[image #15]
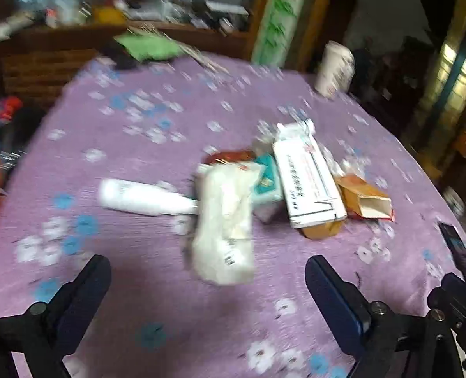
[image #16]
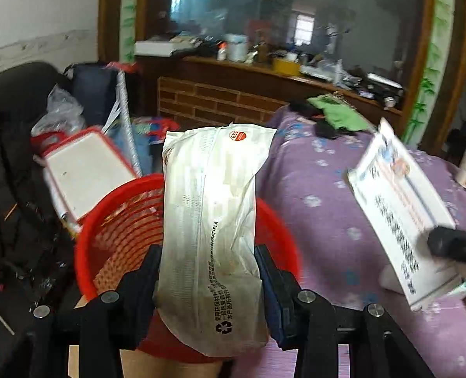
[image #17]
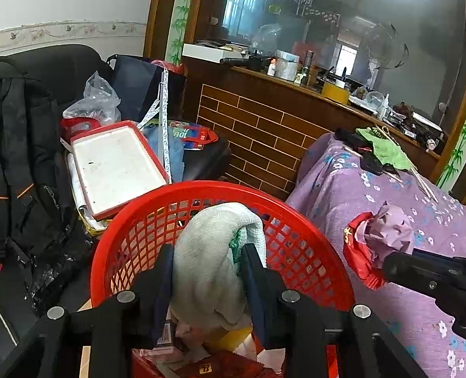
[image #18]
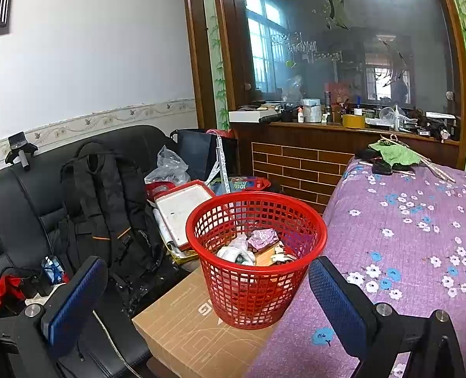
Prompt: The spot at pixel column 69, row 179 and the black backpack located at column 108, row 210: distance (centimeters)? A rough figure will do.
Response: 18 centimeters

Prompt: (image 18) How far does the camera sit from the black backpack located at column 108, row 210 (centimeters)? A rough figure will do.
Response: 72 centimeters

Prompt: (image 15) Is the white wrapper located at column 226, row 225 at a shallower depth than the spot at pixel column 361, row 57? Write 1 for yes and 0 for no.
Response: 1

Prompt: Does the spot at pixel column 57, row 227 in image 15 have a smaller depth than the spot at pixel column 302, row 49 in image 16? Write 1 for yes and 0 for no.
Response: 1

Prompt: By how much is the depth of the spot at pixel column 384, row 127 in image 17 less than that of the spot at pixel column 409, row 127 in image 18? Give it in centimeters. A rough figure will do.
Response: 22 centimeters

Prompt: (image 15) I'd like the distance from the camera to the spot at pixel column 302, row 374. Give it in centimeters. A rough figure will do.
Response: 15 centimeters

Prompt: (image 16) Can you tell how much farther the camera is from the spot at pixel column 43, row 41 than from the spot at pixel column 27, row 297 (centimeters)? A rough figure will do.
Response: 37 centimeters

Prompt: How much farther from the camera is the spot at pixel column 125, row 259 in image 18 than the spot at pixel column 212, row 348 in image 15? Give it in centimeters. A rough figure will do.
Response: 55 centimeters

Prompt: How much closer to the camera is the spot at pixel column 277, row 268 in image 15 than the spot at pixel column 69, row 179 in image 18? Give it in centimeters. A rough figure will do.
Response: 45 centimeters

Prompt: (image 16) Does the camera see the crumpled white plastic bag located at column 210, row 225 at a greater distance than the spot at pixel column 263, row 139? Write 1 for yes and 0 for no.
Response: 0

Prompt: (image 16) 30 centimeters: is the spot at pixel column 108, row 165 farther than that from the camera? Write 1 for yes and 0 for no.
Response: 1

